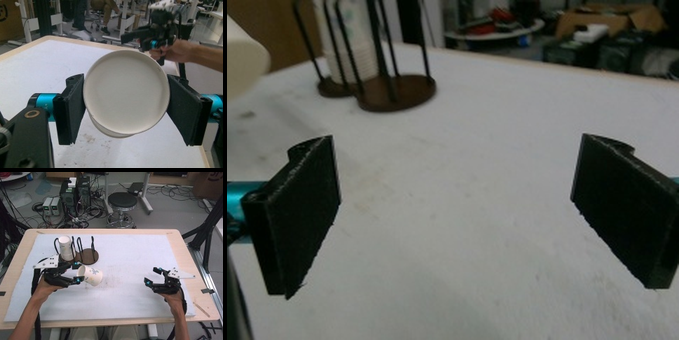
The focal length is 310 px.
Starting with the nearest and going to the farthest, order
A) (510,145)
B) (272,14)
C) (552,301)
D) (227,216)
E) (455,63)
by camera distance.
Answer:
(227,216), (552,301), (510,145), (455,63), (272,14)

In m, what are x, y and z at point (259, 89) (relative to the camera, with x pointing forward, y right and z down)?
(0.484, -0.322, -0.132)

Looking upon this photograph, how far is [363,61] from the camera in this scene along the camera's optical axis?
0.43 meters

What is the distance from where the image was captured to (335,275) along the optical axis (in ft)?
0.60

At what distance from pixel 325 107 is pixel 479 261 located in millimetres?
317

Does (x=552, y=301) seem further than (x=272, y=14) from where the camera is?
No

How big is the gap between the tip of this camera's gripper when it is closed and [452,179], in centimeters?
13.9

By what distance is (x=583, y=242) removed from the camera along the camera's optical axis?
191 millimetres

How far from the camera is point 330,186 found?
9.8 cm

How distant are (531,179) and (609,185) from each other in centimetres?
15.3

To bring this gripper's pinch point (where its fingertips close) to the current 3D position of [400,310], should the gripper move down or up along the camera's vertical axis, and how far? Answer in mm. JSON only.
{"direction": "down", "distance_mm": 69}

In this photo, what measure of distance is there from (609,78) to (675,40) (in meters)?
2.04

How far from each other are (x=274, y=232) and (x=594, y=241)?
0.592 ft

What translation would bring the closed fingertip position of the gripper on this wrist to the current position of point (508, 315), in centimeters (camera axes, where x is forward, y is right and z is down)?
(4.6, 2.7, 6.7)

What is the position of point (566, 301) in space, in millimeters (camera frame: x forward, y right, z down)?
(163, 58, 68)

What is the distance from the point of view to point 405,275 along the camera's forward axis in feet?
0.59

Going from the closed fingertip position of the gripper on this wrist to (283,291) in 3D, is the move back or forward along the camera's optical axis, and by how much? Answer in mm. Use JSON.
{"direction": "back", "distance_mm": 44}

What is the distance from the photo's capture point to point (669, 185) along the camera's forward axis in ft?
0.24

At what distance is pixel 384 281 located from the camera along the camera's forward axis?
7.03 inches

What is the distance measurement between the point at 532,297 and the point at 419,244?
0.07 metres

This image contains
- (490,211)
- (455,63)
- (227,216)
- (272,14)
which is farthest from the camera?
(272,14)

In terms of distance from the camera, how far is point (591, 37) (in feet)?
4.80

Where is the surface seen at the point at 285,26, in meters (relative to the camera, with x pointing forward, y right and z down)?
(1.460, -0.832, -0.713)

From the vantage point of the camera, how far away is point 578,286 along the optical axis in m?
0.17

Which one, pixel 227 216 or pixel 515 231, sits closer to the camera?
pixel 227 216

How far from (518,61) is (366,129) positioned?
0.871 ft
